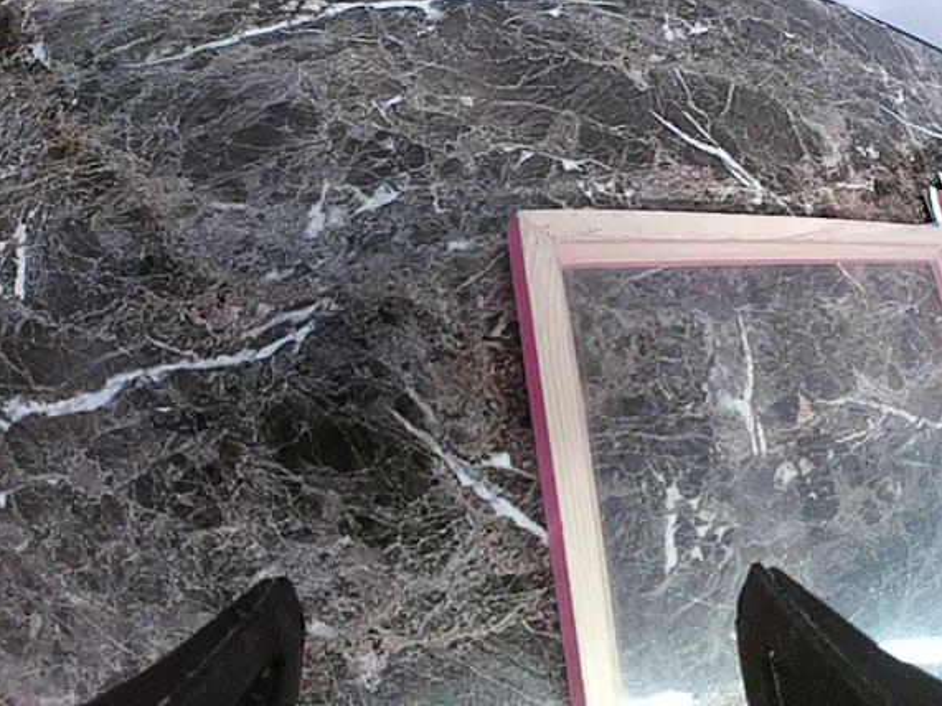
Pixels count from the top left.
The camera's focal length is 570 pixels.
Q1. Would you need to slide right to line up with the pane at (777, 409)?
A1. Yes

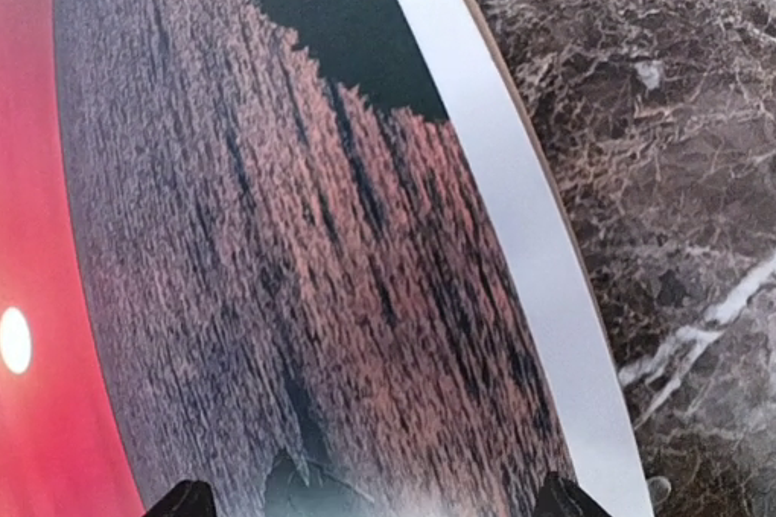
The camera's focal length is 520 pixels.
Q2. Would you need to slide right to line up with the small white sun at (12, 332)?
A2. No

